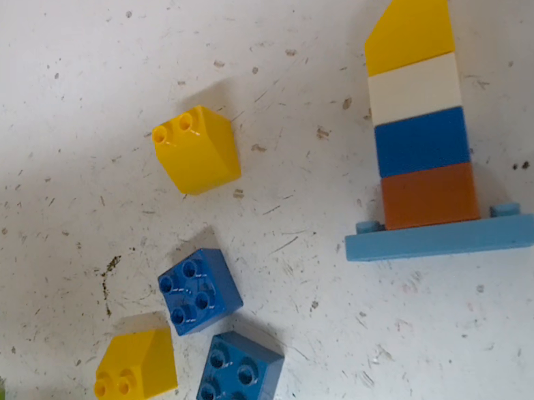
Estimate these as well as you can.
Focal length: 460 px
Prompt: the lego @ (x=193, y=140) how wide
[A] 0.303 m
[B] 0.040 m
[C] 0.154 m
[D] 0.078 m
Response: [B]

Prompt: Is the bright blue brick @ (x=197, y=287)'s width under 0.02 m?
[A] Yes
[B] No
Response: [B]

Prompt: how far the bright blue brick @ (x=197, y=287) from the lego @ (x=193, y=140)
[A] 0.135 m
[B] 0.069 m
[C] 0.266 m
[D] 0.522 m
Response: [B]

